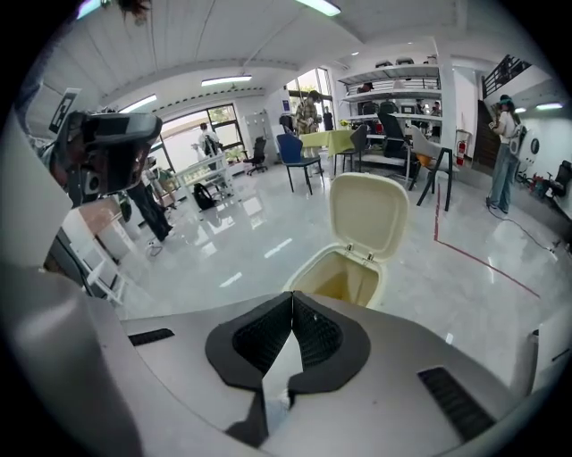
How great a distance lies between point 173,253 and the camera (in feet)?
4.28

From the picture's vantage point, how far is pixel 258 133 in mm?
3878

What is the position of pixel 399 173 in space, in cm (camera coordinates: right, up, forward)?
(183.8, 95.2, 187.3)

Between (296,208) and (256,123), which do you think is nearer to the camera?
(296,208)

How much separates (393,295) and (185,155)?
18.079ft

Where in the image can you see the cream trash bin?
(344, 278)

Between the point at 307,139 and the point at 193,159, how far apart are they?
12.748 ft

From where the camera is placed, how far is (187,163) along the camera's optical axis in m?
3.47

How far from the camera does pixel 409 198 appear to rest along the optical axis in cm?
123.4

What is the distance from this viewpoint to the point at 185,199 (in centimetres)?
344.2

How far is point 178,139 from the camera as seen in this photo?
3.02 meters

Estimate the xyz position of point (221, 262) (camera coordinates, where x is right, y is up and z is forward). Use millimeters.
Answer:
(-592, -286, 1043)

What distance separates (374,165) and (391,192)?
9.591 feet

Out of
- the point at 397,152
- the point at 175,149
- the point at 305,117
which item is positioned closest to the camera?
the point at 397,152

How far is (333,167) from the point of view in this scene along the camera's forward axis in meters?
2.04

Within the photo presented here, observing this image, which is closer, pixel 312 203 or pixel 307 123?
pixel 312 203

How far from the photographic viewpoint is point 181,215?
91.10 inches

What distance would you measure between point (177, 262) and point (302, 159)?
197.4cm
